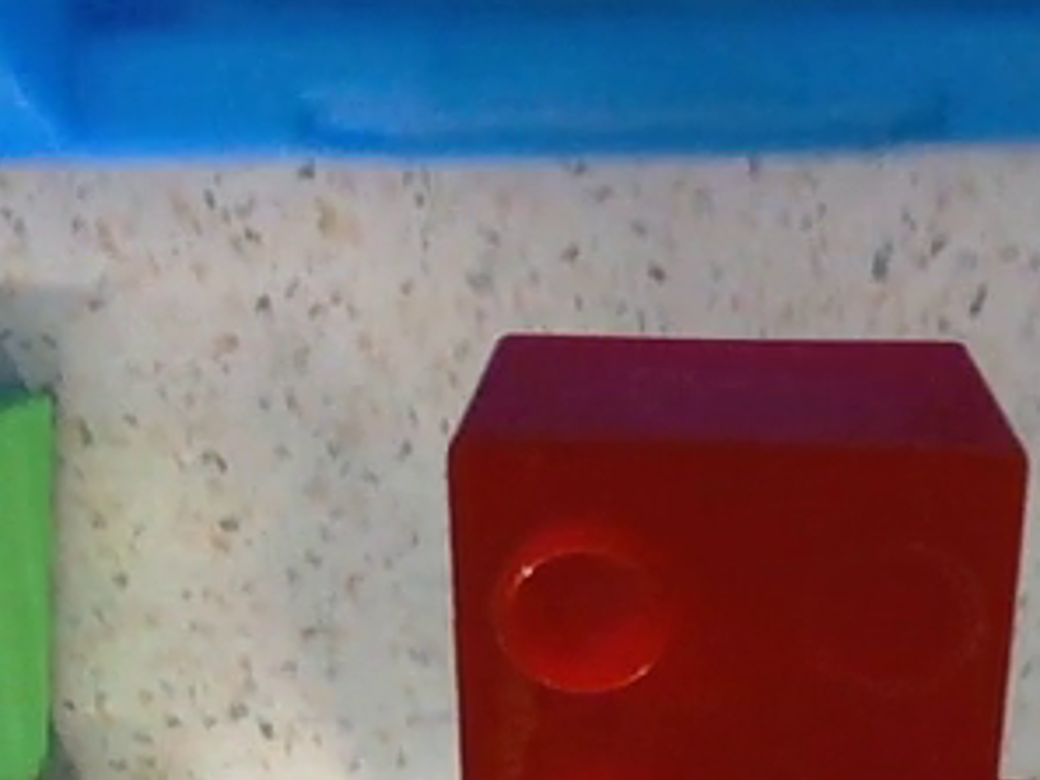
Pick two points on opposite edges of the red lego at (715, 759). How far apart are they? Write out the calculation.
True span ≈ 3.1 cm
Edges: (463, 759), (996, 759)
Apparent span = 996 − 463 = 533 px
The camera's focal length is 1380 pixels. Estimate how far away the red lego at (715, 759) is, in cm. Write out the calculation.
Depth = focal length × true span / apparent span = 1380 × 3.1 / 533 = 8.0 cm
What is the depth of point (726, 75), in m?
0.157
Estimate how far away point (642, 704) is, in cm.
7.8
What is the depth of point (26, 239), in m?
0.218
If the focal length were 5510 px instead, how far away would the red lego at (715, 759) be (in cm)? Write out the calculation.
Depth = focal length × true span / apparent span = 5510 × 3.1 / 533 = 32.0 cm
